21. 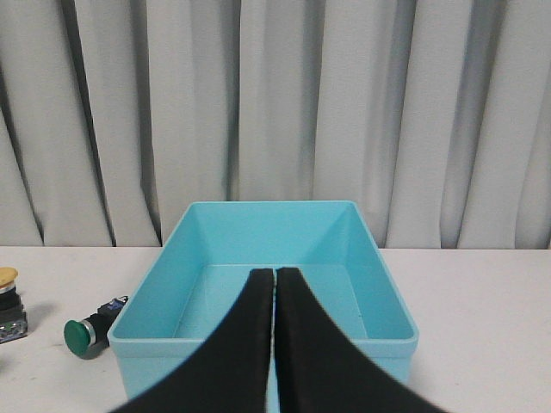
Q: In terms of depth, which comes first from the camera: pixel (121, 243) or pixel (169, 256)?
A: pixel (169, 256)
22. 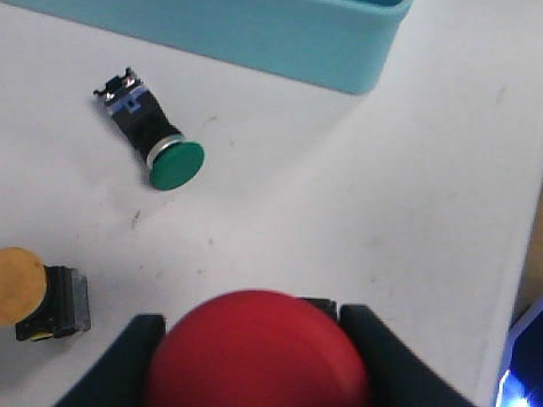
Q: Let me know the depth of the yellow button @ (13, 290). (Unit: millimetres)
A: approx. 266 mm
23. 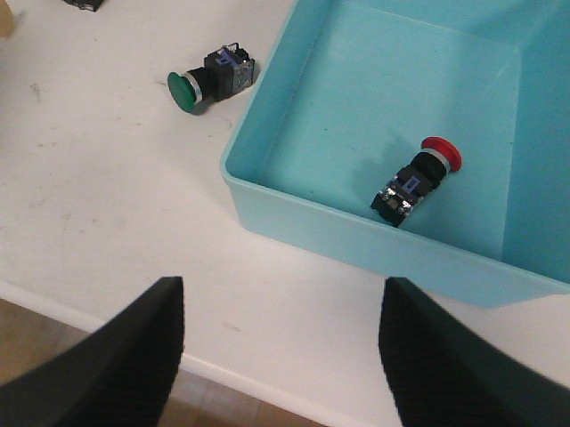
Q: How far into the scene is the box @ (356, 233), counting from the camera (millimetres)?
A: approx. 291 mm
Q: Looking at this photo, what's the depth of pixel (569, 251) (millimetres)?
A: approx. 288 mm
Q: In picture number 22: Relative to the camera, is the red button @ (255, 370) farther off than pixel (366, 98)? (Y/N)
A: N
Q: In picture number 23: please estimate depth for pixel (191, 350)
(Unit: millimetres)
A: approx. 328 mm
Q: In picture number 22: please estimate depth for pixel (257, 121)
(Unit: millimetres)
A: approx. 367 mm
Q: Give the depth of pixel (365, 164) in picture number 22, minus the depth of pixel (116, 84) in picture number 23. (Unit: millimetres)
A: -71 mm
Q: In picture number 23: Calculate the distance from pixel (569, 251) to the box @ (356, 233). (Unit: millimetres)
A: approx. 138 mm
